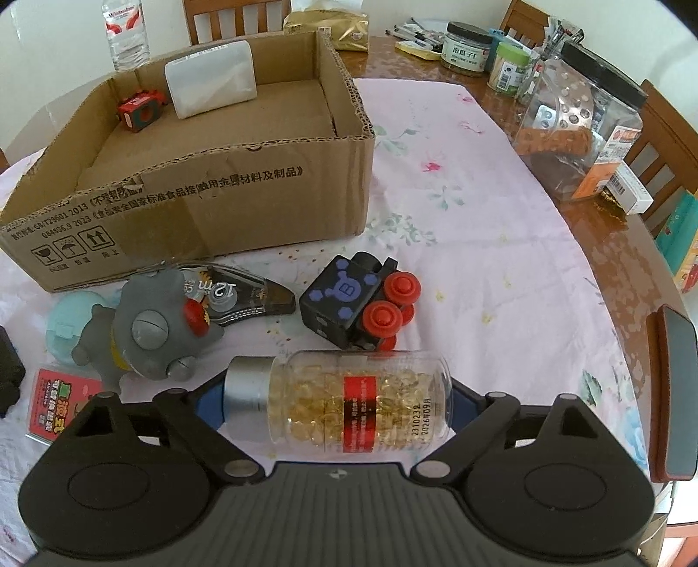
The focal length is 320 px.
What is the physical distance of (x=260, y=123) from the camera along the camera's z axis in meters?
0.252

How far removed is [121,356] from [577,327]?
27.5 centimetres

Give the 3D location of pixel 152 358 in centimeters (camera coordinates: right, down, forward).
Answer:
(-8.3, 2.6, 12.6)

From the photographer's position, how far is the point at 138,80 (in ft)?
0.807

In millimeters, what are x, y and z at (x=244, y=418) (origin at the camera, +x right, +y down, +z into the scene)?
(-33, 42, 106)

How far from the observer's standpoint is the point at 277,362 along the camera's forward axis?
11.9 centimetres

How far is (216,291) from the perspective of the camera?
0.174m

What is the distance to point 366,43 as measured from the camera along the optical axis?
1.235ft

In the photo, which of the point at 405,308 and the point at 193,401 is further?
the point at 405,308

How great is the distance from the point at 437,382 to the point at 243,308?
4.34 inches

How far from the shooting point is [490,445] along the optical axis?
0.208 feet

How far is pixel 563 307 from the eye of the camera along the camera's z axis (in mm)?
189

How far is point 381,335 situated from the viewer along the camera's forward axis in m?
0.149

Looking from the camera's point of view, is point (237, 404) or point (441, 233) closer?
point (237, 404)

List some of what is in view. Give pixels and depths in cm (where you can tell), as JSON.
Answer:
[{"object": "open cardboard box", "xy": [210, 192], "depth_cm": 14.6}, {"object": "clear capsule bottle", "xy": [358, 401]}, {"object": "correction tape", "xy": [244, 292], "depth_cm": 17.6}]

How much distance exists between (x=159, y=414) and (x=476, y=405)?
0.320ft

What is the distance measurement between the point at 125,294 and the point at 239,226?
74 mm

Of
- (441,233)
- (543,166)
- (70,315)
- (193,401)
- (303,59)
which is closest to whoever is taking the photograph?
(193,401)
